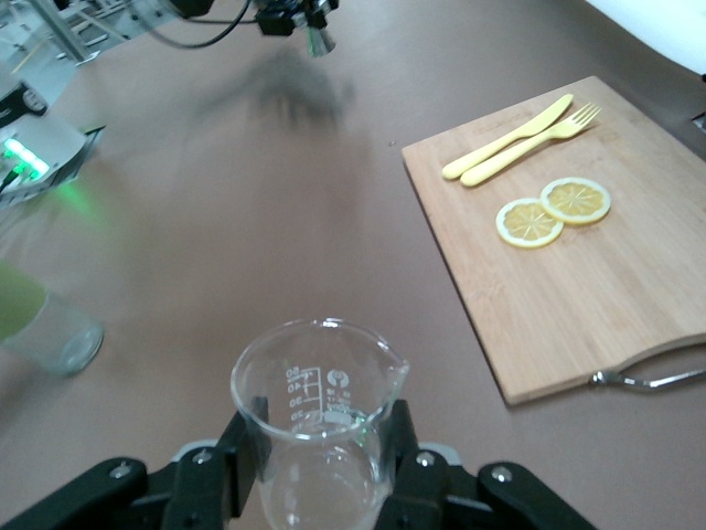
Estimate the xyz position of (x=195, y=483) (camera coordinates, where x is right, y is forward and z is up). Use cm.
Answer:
(-4.0, 10.5, -5.3)

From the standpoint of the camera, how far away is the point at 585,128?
44.1 cm

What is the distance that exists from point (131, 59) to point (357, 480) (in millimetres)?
1413

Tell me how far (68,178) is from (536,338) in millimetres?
902

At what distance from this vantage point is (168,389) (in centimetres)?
43.1

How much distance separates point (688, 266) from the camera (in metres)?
0.320

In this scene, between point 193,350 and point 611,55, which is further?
point 611,55

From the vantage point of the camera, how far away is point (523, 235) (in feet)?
1.247

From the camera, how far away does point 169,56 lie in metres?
1.111

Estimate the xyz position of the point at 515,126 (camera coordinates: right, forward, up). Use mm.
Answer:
(180, 477, 157)

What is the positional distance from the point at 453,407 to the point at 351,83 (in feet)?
1.830

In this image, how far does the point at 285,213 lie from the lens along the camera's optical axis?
0.544m

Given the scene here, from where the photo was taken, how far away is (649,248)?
0.338 metres

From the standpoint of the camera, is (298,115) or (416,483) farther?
(298,115)

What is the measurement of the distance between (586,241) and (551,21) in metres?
0.435

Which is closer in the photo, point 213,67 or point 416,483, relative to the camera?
point 416,483

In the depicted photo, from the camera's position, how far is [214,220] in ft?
1.925

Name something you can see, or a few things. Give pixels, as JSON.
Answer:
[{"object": "beaker", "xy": [319, 414]}]
